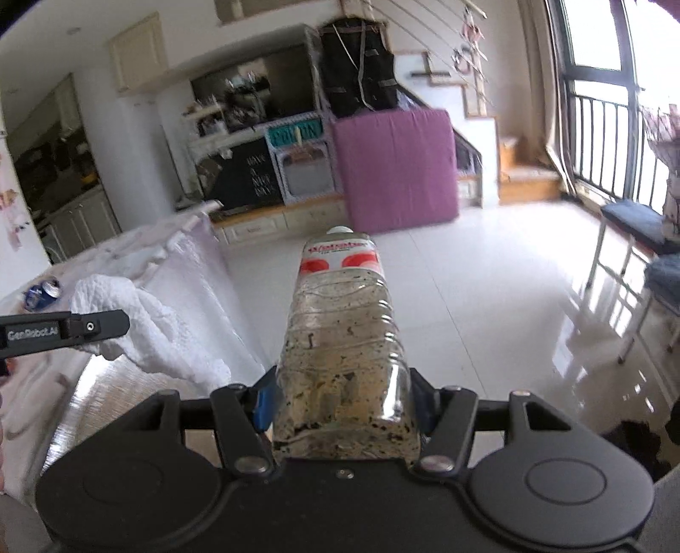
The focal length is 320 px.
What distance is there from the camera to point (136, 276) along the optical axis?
1.334 ft

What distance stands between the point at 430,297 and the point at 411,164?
86.3 centimetres

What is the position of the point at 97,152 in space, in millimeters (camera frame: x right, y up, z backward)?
(-1951, 1111, -1705)

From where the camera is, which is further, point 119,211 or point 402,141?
point 119,211

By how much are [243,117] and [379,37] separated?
1060mm

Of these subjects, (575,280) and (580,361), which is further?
(575,280)

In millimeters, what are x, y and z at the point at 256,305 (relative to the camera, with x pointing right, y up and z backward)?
(-491, -54, -1655)

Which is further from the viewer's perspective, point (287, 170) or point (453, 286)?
point (287, 170)

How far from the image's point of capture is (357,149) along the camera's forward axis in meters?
1.73

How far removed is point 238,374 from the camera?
64.1 cm

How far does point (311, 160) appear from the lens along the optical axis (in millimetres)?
1927

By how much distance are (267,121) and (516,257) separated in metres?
1.78

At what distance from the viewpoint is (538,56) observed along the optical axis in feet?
5.40

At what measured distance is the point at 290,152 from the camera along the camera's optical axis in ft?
6.20

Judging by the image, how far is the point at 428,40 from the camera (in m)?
1.47

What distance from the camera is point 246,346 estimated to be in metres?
0.71

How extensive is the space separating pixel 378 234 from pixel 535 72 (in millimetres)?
1961

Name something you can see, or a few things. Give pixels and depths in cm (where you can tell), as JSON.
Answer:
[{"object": "table", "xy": [128, 255], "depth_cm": 52.0}, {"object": "crushed can", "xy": [45, 292]}, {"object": "dirty plastic bottle", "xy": [340, 340]}]
